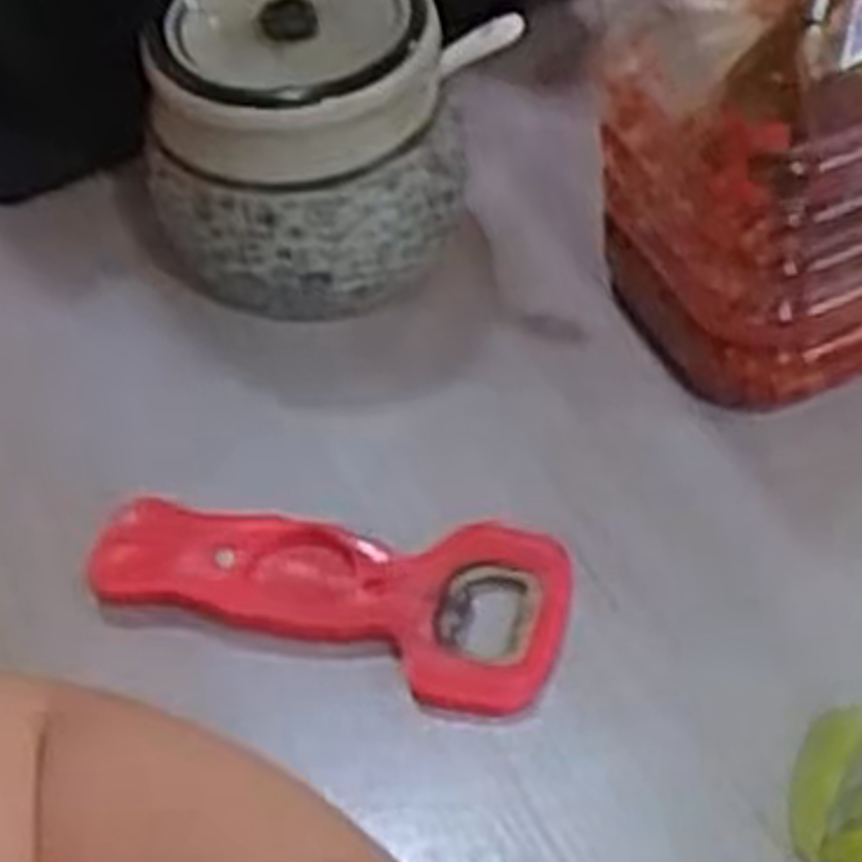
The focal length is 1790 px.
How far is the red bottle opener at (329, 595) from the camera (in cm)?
47.7
